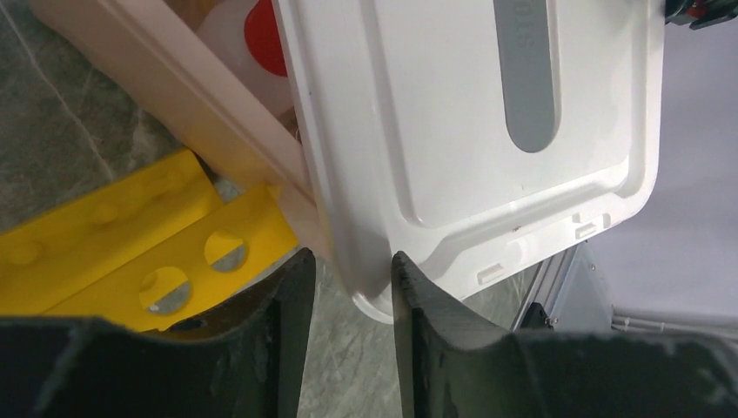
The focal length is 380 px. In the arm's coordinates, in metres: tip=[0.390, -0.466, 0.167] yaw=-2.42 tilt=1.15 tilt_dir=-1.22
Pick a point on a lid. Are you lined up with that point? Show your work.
Lid: pixel (478, 104)
Going straight down, the gripper lands at: (352, 255)
Offset right in the picture: about 0.040 m
Offset up in the picture: about 0.062 m
Picture right, in the arm's axes = (cos(yaw), sin(yaw)) = (cos(-2.42), sin(-2.42)) = (-0.751, -0.661)
Picture up, in the arm's axes = (-sin(yaw), cos(yaw)) = (0.661, -0.751)
Move = offset right * picture right + offset up * picture up = 0.040 * (-0.751, -0.661) + 0.062 * (0.661, -0.751) = (0.011, -0.073) m
Target = tip + move = (0.390, -0.466) + (0.011, -0.073) = (0.401, -0.539) m
Distance to move = sqrt(0.011^2 + (-0.073)^2) = 0.074 m
Lined up (within 0.02 m)? 0.074 >= 0.02, so no
